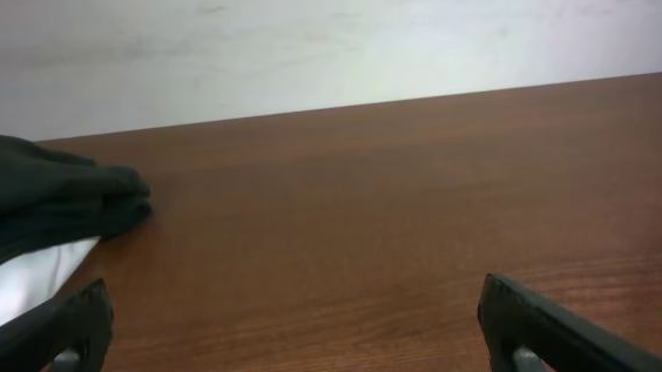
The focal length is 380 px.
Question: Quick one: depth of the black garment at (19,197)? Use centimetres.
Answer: I'd say 28.0 centimeters.

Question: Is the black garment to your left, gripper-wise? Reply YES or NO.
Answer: YES

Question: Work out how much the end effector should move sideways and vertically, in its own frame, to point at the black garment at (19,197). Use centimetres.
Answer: The gripper should go 20.6 centimeters to the left and 7.5 centimeters down.

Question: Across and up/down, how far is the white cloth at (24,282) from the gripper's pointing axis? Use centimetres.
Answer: Aligning the claw with the white cloth at (24,282) in the gripper's own frame takes 20.6 centimeters to the left and 13.5 centimeters down.

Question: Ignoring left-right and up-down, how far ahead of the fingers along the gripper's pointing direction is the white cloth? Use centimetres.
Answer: 14.4 centimeters ahead.

